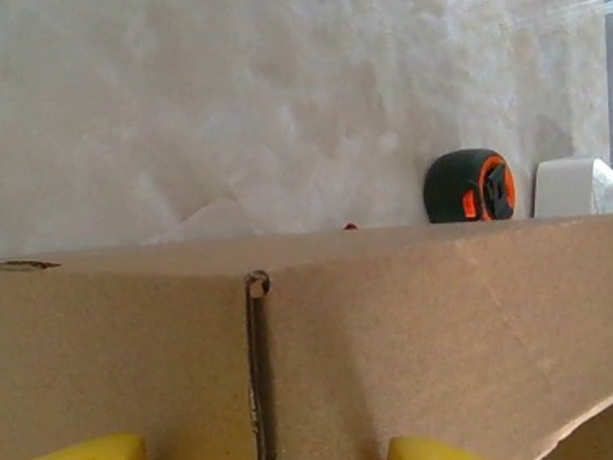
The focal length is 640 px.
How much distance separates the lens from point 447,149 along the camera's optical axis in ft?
1.338

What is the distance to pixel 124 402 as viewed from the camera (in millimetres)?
95

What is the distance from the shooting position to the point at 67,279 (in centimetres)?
10.6

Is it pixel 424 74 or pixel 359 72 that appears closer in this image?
pixel 359 72

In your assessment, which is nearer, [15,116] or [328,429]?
[328,429]

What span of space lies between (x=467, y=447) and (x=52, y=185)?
0.543 feet

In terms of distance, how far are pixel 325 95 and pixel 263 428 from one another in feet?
0.871

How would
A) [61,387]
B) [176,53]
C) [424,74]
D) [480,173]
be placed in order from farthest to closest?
[424,74]
[480,173]
[176,53]
[61,387]

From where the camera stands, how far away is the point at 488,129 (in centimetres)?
45.0

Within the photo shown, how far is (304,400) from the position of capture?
3.16 inches

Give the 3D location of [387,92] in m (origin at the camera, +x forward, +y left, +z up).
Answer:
(0.364, -0.045, 0.077)

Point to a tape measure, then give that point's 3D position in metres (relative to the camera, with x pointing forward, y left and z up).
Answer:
(470, 185), at (0.365, -0.091, 0.025)

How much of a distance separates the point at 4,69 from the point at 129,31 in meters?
0.054

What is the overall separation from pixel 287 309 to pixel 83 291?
0.041 metres

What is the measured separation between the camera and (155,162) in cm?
24.8

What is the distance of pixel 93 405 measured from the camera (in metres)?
0.101

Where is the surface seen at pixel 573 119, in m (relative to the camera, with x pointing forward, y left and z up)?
(0.563, -0.227, 0.094)

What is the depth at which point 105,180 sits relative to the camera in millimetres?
231
